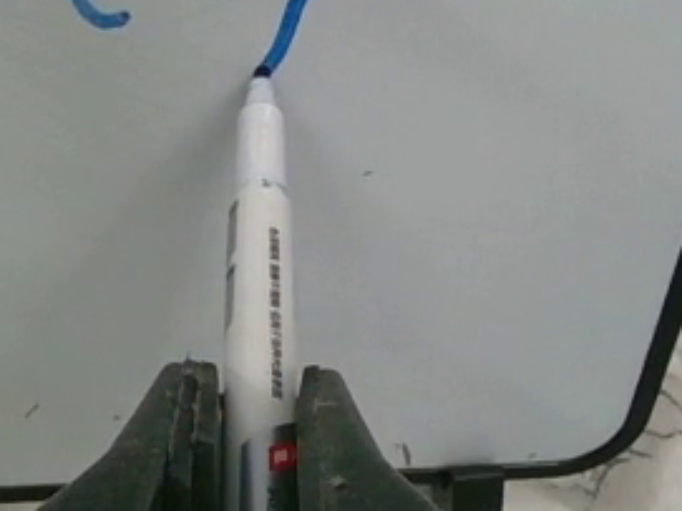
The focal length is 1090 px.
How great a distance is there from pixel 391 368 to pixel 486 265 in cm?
3.5

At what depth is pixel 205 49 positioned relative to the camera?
18.6 centimetres

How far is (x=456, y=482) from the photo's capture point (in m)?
0.273

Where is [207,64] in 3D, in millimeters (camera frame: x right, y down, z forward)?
(-23, -33, 187)

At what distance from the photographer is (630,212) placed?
0.223 meters

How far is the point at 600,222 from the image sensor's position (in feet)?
0.737

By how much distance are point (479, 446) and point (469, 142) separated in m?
0.095

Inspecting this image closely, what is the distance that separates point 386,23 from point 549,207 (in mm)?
56

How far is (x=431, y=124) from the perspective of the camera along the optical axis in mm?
202

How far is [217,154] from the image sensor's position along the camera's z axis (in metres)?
0.200

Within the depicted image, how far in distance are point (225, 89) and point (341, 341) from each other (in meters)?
0.069

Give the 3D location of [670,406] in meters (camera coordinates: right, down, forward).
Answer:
(0.094, 0.043, 0.314)

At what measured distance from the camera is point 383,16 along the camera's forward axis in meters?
0.186

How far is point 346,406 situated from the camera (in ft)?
0.420

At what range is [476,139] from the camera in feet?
0.673

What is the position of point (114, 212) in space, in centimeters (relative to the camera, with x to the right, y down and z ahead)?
(-4.3, -0.8, 20.6)
